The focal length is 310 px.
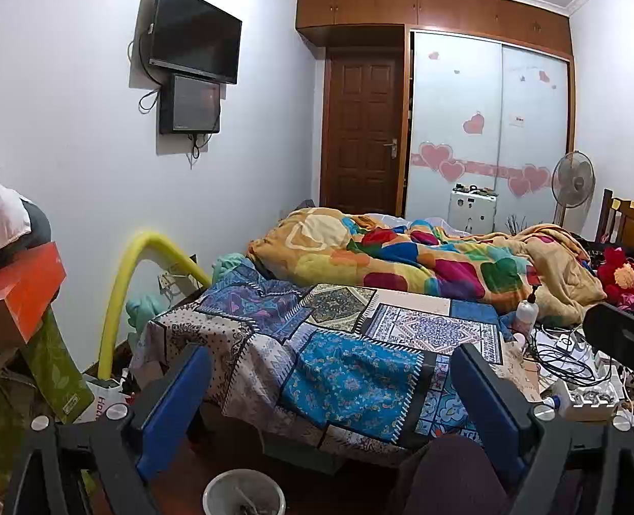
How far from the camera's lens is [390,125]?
9.704ft

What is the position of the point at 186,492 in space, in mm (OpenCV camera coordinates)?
(-391, 681, 656)

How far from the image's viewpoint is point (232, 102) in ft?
5.773

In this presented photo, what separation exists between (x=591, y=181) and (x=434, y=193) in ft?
4.423

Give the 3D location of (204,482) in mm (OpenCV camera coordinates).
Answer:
(-346, 666, 707)

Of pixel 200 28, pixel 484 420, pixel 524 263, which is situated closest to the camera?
pixel 484 420

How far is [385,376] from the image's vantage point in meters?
0.595

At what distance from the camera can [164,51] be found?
1.023 metres

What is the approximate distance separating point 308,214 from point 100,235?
0.877 m

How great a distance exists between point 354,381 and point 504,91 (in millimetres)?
2636

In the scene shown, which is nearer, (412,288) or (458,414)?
(458,414)

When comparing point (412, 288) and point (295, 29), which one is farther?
point (295, 29)

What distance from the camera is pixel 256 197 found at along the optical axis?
230.0 cm

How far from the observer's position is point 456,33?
6.363ft

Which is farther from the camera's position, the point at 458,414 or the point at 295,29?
the point at 295,29

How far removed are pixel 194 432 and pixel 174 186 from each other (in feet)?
3.759

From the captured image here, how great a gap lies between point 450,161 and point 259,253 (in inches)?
77.57

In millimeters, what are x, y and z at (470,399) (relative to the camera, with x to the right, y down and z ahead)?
(62, 58, 106)

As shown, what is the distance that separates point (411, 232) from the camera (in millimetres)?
1440

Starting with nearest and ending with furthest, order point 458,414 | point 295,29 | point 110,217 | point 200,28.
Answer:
1. point 458,414
2. point 110,217
3. point 200,28
4. point 295,29

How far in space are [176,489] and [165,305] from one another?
981 millimetres

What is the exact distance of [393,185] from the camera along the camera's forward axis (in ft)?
10.304

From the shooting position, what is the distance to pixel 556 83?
1800 millimetres
